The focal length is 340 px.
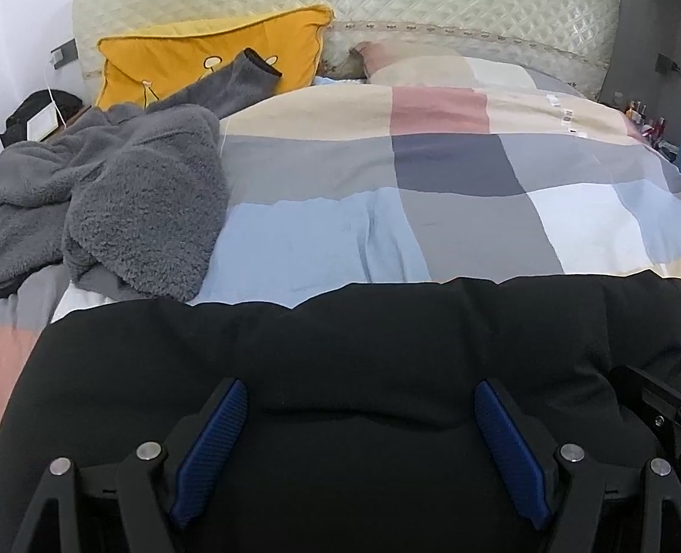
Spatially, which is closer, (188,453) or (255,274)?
(188,453)

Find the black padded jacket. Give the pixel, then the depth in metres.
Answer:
[364,347], 0.121 metres

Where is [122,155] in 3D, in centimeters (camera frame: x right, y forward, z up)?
(-24.9, 31.5, 13.9)

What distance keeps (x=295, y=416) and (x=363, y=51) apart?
90.2 centimetres

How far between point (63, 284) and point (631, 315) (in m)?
0.50

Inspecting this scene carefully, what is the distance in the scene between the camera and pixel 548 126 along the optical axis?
0.50m

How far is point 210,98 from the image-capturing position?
56.0 cm

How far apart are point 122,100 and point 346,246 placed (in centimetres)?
74.3

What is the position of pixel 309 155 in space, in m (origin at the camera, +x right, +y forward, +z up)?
(-0.042, 0.437, 0.161)

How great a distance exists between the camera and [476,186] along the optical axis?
1.304 ft

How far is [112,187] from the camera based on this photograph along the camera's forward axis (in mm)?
284

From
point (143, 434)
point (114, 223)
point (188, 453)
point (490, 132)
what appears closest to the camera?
point (188, 453)

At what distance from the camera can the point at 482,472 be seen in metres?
0.09

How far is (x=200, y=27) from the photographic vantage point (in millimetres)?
624

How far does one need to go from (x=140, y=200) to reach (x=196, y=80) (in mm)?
541

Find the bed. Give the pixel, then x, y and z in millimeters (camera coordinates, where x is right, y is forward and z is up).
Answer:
[475,157], at (189, 438, 170)

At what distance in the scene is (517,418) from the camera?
8.3 cm

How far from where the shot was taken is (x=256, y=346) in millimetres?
125

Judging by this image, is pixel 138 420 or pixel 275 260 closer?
pixel 138 420
